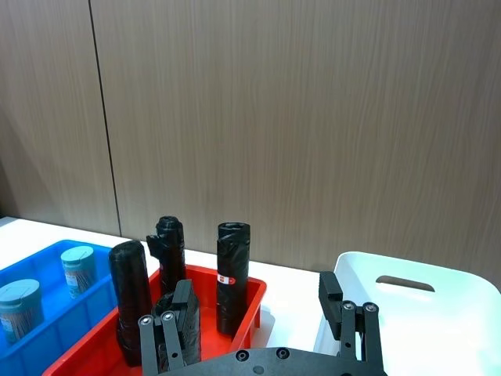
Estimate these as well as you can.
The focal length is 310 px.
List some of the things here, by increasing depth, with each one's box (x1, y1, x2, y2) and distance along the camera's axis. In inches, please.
- black plastic bag roll: [109, 240, 152, 367], 14.0 in
- red plastic bin: [43, 266, 266, 376], 14.4 in
- blue plastic bin: [0, 240, 117, 376], 15.7 in
- black plastic bag roll: [216, 222, 250, 336], 16.3 in
- white plastic bin: [315, 252, 501, 376], 16.9 in
- black plastic bag roll: [146, 216, 186, 295], 17.4 in

